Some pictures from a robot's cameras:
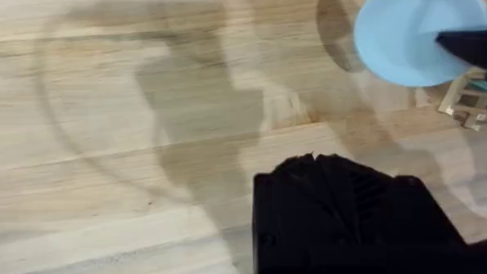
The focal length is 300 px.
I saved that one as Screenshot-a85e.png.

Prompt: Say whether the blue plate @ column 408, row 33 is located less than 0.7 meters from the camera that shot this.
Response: Yes

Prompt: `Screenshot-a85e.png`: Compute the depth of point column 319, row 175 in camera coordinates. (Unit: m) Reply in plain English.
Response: The estimated depth of point column 319, row 175 from the camera is 0.171 meters.

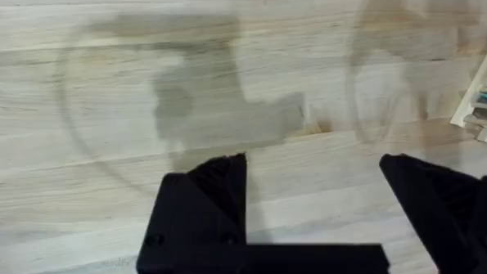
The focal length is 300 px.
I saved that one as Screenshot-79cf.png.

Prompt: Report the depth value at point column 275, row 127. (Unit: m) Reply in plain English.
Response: From the lens, point column 275, row 127 is about 0.414 meters away.

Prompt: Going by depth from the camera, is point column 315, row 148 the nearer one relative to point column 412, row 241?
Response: Yes

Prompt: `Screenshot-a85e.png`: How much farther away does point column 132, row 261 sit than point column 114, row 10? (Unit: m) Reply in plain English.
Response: The distance from the camera to point column 132, row 261 minus the distance to point column 114, row 10 comes out to 0.077 meters.

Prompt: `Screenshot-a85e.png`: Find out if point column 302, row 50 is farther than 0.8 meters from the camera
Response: No

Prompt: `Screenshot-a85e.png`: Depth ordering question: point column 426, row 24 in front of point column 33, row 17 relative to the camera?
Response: Yes

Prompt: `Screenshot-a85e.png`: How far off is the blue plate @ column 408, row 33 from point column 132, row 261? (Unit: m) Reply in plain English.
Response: The actual distance between point column 132, row 261 and the blue plate @ column 408, row 33 is close to 0.428 meters.

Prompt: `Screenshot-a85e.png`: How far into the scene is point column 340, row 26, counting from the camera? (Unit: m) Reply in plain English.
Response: The camera is separated from point column 340, row 26 by 0.401 meters.

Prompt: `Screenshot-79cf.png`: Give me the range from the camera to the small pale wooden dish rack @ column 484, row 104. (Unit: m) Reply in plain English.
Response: The camera sees the small pale wooden dish rack @ column 484, row 104 at a depth of 0.441 meters.

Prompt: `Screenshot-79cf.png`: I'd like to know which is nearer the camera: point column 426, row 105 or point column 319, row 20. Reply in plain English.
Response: In the depth comparison of point column 426, row 105 and point column 319, row 20, the closer one is point column 319, row 20.

